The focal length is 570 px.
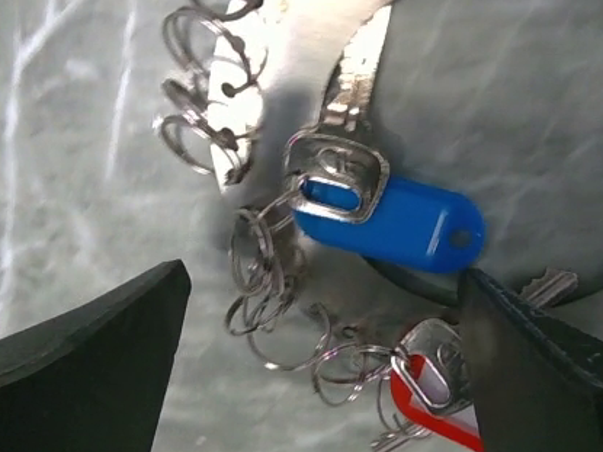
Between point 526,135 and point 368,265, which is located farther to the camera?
point 368,265

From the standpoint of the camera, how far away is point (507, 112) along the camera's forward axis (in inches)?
4.91

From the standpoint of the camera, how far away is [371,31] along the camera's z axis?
0.403 feet

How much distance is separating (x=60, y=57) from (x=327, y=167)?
0.244 ft

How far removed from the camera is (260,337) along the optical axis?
179 millimetres

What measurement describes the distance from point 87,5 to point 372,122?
7.4 cm

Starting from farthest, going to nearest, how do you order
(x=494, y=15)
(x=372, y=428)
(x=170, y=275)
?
(x=372, y=428)
(x=170, y=275)
(x=494, y=15)

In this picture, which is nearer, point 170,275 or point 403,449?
point 170,275

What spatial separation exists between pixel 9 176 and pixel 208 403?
0.098m

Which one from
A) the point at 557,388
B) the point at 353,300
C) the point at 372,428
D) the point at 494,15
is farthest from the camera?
the point at 372,428

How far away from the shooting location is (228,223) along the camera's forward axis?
0.160 m

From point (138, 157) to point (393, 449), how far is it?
124 millimetres

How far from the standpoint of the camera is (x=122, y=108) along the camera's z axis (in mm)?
151

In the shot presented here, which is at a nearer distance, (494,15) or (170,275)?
(494,15)

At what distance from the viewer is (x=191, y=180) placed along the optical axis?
15.6 cm

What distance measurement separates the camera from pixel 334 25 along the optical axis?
4.88 inches

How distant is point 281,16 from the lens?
4.96 inches

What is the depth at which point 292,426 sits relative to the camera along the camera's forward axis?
19.7 cm

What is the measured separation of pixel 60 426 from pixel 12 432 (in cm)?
1.3

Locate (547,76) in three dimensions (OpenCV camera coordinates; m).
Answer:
(0.053, -0.033, 0.119)

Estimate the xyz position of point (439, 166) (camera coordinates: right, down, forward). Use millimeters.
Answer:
(34, -14, 136)

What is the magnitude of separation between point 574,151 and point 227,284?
10.2 centimetres

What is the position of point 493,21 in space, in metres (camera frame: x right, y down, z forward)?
(0.041, -0.043, 0.116)
